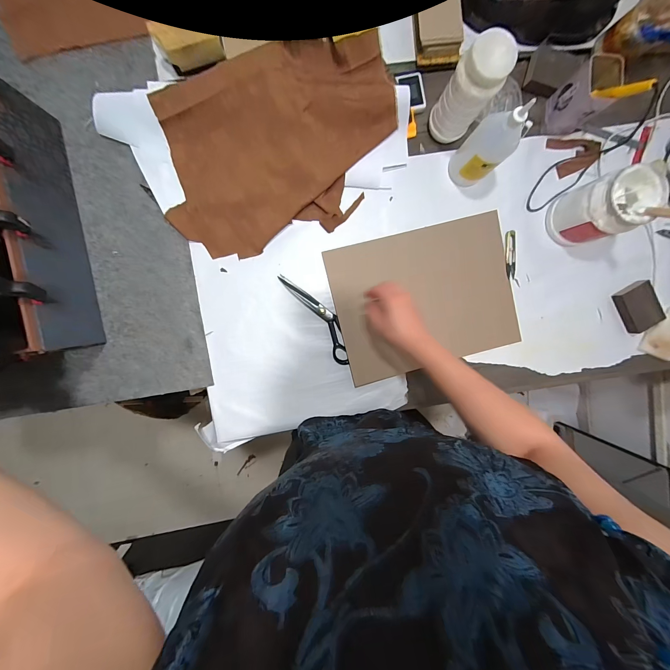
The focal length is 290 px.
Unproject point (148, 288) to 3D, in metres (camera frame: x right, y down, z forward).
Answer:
(-0.400, -0.099, 0.623)

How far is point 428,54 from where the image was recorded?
0.606 meters

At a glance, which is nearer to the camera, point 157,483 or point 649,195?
point 649,195

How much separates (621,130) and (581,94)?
208mm

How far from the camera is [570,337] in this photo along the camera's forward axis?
71.4 centimetres

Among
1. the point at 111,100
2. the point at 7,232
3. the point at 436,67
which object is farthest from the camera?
the point at 436,67

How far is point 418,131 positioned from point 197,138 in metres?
0.466

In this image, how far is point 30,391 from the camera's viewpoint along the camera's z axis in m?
0.611

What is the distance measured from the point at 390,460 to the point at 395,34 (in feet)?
2.717

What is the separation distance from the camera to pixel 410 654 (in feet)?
0.445

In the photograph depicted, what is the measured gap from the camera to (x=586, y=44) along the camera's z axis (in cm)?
66.9

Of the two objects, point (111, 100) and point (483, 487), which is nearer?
point (483, 487)

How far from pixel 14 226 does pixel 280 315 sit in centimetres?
44.2

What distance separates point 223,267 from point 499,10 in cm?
83.4

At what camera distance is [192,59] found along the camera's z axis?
558 mm

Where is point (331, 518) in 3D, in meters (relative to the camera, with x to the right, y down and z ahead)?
(-0.003, 0.136, 0.215)

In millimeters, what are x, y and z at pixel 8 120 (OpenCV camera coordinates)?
(-544, -358, 484)

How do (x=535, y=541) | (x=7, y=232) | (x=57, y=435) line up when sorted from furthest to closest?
(x=57, y=435), (x=7, y=232), (x=535, y=541)

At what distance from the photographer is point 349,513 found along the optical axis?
21.9 centimetres

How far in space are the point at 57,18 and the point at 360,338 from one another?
0.843m

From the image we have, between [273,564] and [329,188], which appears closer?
[273,564]

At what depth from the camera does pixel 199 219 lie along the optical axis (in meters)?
0.619

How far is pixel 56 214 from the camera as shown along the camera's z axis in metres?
0.547
